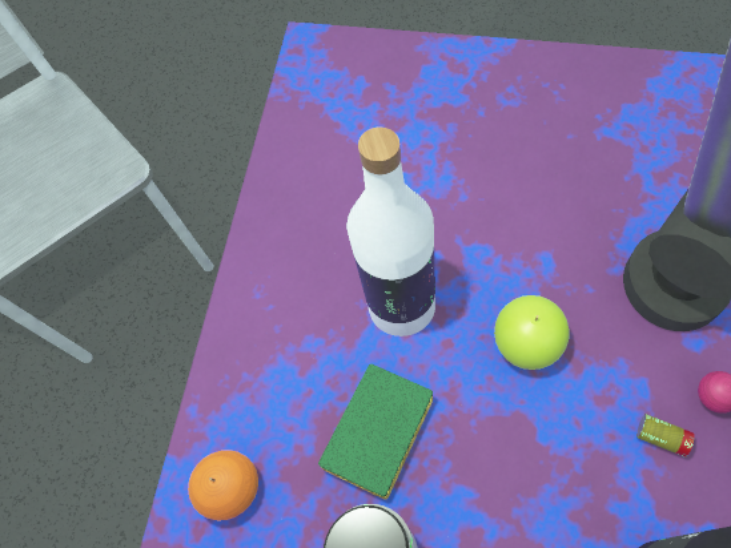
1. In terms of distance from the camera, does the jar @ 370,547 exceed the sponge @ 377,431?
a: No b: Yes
a
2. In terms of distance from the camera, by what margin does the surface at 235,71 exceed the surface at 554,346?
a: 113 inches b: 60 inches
b
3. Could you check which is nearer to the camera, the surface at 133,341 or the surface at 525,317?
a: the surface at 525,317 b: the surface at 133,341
a
